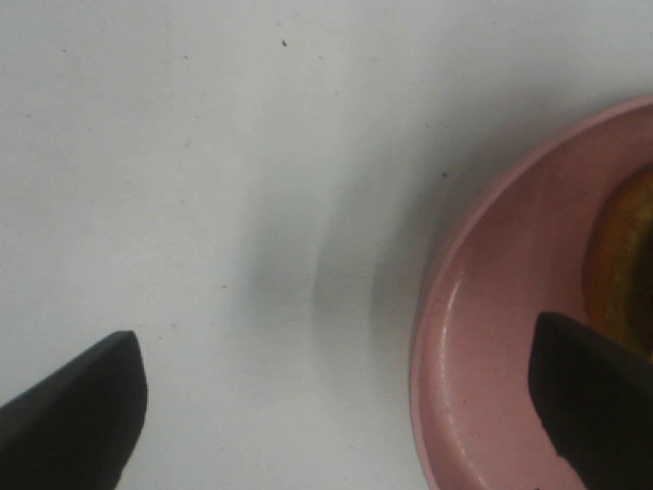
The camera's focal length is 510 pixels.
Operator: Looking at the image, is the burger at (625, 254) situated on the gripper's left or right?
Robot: Should be right.
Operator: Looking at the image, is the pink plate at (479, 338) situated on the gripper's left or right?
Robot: Should be right.
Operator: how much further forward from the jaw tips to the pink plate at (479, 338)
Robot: Roughly 7.5 centimeters.
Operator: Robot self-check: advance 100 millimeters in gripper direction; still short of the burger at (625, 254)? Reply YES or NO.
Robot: NO
